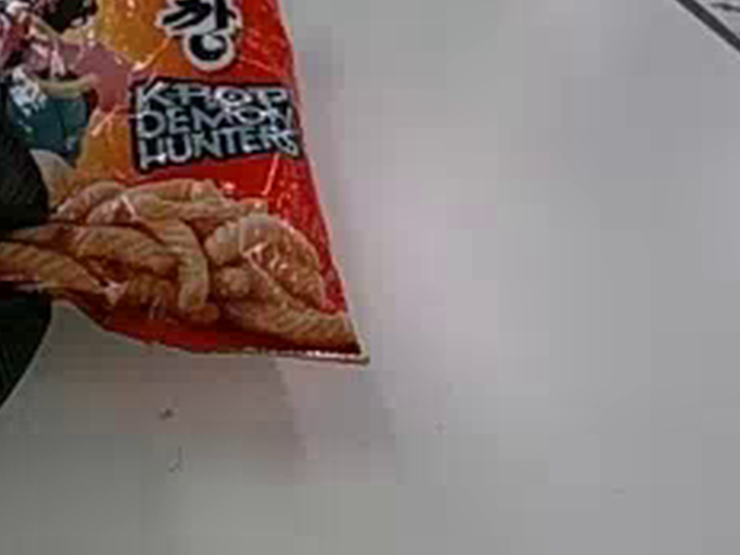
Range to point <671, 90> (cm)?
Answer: 39.2 centimetres.
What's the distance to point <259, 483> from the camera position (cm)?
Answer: 19.1 centimetres.
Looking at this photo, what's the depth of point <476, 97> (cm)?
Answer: 34.0 centimetres.
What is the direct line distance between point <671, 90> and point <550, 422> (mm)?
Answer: 239 millimetres.
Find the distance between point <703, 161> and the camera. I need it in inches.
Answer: 14.0 inches.
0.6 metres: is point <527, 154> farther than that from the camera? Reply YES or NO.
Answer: NO.
